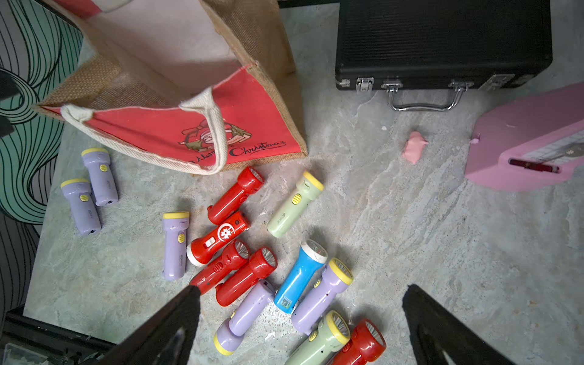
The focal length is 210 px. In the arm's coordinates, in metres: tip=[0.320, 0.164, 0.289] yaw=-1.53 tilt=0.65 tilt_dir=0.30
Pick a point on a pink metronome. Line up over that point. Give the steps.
Pink metronome: pixel (531, 142)
Where the gripper would land: (327, 238)
Gap right in the image ≈ 0.245 m
Gap up in the image ≈ 0.117 m
Image right, in the arm's axes = (cos(yaw), sin(yaw)) = (cos(-1.53), sin(-1.53)) = (0.041, -0.999)
Image up, in the arm's axes = (-sin(yaw), cos(yaw)) = (0.999, 0.041)
Move = gap right × image right + gap up × image up = 0.245 × (0.041, -0.999) + 0.117 × (0.999, 0.041) = (0.127, -0.240) m
New position = tip + move = (0.320, 0.164) + (0.127, -0.240) = (0.447, -0.076) m
Length of the move = √(0.127² + (-0.240)²) = 0.272 m
Already lined up (within 0.02 m)? 0.272 ≥ 0.02, so no
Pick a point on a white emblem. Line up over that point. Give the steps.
White emblem: pixel (220, 237)
Where the gripper would land: (327, 238)
Gap right in the image ≈ -0.194 m
Gap up in the image ≈ -0.002 m
Image right, in the arm's axes = (cos(yaw), sin(yaw)) = (cos(-1.53), sin(-1.53)) = (0.041, -0.999)
Image up, in the arm's axes = (-sin(yaw), cos(yaw)) = (0.999, 0.041)
Move = gap right × image right + gap up × image up = -0.194 × (0.041, -0.999) + (-0.002) × (0.999, 0.041) = (-0.010, 0.194) m
New position = tip + move = (0.320, 0.164) + (-0.010, 0.194) = (0.310, 0.358) m
Length of the move = √((-0.010)² + 0.194²) = 0.194 m
Already lined up (within 0.02 m)? 0.194 ≥ 0.02, so no
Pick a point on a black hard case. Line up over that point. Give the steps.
Black hard case: pixel (442, 43)
Where the gripper would land: (327, 238)
Gap right in the image ≈ 0.184 m
Gap up in the image ≈ 0.284 m
Image right, in the arm's axes = (cos(yaw), sin(yaw)) = (cos(-1.53), sin(-1.53)) = (0.041, -0.999)
Image up, in the arm's axes = (-sin(yaw), cos(yaw)) = (0.999, 0.041)
Move = gap right × image right + gap up × image up = 0.184 × (0.041, -0.999) + 0.284 × (0.999, 0.041) = (0.291, -0.172) m
New position = tip + move = (0.320, 0.164) + (0.291, -0.172) = (0.611, -0.008) m
Length of the move = √(0.291² + (-0.172)²) = 0.338 m
Already lined up (within 0.02 m)? 0.338 ≥ 0.02, so no
